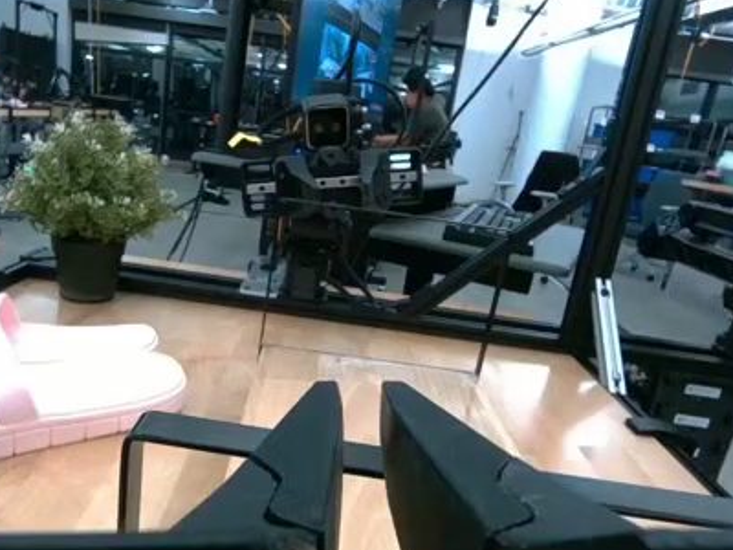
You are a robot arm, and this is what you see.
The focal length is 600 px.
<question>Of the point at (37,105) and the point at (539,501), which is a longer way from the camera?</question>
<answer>The point at (37,105)</answer>
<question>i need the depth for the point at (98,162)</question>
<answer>61.9 centimeters</answer>
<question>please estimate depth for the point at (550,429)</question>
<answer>60.5 centimeters</answer>
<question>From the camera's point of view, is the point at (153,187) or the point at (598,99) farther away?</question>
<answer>The point at (598,99)</answer>
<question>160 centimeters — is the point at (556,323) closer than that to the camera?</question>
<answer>Yes</answer>
